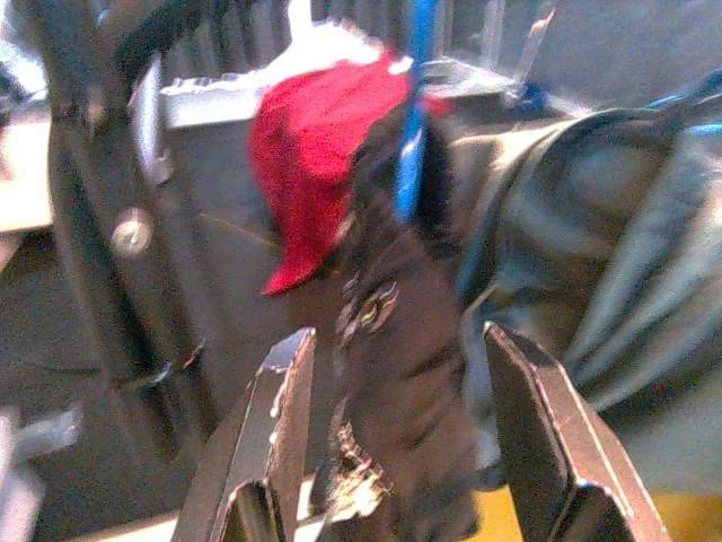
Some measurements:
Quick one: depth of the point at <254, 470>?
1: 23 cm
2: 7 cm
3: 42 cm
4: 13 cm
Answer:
2
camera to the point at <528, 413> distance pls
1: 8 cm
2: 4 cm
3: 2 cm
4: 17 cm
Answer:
1
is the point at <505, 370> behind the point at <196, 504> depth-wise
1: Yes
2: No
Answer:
1
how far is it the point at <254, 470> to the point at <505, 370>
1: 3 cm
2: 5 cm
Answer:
2
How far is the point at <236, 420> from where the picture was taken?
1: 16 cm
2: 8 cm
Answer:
2
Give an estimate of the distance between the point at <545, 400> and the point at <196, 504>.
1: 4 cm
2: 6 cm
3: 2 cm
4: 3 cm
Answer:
2
